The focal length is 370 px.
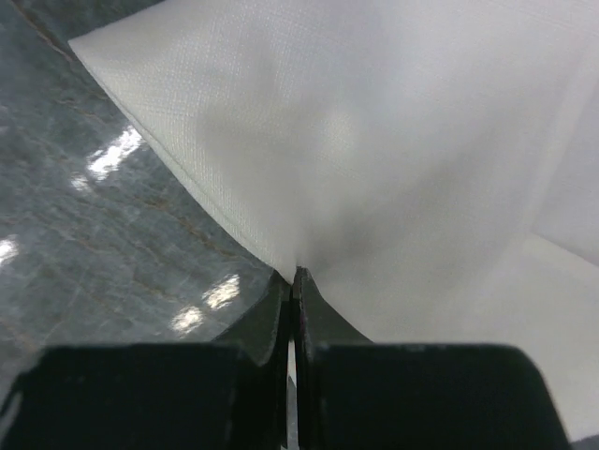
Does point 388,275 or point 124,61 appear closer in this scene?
point 124,61

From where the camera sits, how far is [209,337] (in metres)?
0.167

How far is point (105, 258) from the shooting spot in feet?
0.515

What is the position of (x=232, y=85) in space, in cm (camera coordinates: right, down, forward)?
(-2.2, -4.8, 12.5)

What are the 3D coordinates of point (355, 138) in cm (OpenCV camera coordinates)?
(2.2, -3.3, 13.8)

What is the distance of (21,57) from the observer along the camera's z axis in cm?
13.8

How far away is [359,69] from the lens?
133 millimetres

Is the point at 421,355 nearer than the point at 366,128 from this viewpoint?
Yes

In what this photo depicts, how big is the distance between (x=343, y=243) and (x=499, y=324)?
0.077 metres

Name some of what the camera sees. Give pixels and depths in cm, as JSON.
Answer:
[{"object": "napkin", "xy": [374, 141], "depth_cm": 13.9}]

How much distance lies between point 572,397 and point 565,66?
0.140 m

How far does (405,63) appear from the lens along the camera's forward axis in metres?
0.134

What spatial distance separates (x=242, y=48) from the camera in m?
0.123

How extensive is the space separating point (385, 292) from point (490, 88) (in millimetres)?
90

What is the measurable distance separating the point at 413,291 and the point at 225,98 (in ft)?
0.347

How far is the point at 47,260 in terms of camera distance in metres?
0.157

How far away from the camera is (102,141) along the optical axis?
0.478 ft

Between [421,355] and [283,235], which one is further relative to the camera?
[283,235]
